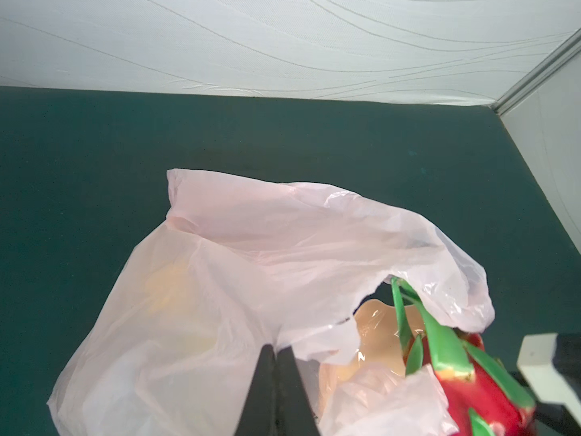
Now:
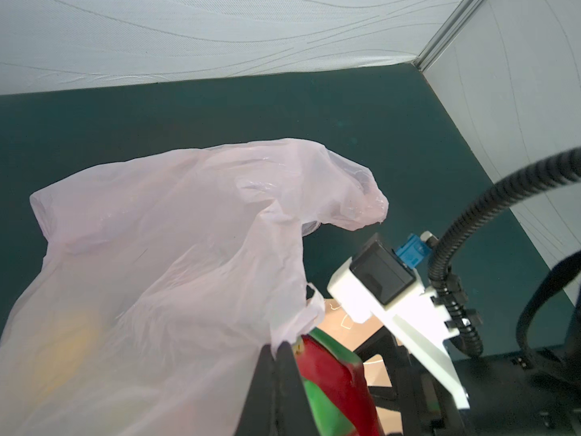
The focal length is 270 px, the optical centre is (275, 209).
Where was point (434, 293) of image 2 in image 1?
moved
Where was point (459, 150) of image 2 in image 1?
[533, 198]
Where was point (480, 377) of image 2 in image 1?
moved
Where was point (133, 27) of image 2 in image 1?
[249, 51]
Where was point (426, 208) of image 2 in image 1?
[491, 248]
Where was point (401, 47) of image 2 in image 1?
[480, 91]
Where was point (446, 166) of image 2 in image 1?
[517, 212]
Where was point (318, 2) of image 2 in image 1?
[407, 44]
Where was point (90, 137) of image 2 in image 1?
[199, 133]
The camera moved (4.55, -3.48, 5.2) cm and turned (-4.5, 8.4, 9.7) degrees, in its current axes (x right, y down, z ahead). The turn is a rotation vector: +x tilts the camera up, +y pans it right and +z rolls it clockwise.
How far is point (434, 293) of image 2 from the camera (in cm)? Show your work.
Match in image 1: it moved, so can't triangulate
Estimated depth ≈ 16.1 cm
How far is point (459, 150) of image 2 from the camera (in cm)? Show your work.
Match in image 1: (533, 198)
Lens distortion: small
Corrected for the turn = (533, 198) rotated by (4.5, -8.4, -9.7) degrees = (462, 143)
Shift in y = 143 - 150 = -7 px, too small to triangulate
Estimated depth ≈ 60.9 cm
